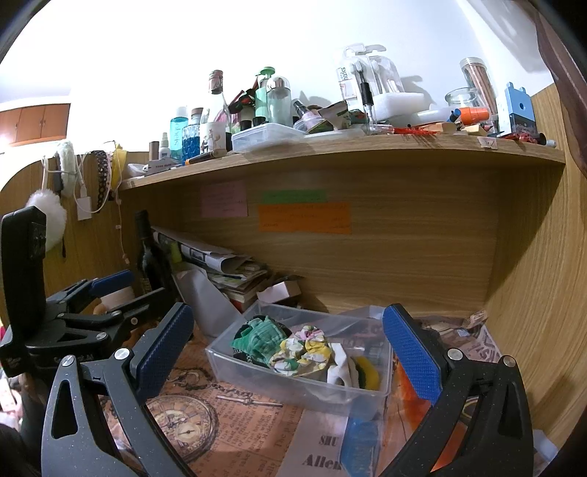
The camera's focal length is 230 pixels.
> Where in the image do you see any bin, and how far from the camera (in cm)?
x=293, y=385, 25 cm
